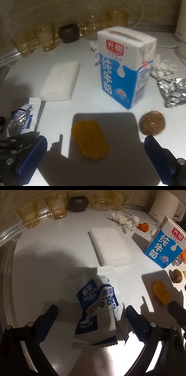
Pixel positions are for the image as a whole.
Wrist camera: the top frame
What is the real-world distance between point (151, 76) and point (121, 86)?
0.109m

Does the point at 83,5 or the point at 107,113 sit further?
the point at 83,5

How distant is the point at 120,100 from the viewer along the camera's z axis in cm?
18.1

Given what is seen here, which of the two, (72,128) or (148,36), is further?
(72,128)

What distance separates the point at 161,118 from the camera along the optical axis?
134mm

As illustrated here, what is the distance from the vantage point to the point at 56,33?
372 mm

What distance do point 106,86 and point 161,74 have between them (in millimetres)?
113

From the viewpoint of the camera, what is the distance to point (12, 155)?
86mm

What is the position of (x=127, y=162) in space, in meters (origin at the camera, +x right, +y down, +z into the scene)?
(0.044, 0.087, 0.127)

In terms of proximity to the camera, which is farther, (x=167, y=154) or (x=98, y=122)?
(x=98, y=122)

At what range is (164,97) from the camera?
18.4 cm

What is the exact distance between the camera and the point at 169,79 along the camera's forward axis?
0.640ft

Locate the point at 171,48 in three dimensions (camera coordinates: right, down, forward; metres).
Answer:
(0.259, -0.157, 0.311)

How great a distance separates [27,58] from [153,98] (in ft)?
1.327

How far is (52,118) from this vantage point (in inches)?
7.30

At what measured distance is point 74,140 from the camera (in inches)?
5.71

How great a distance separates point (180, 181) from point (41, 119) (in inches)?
8.02
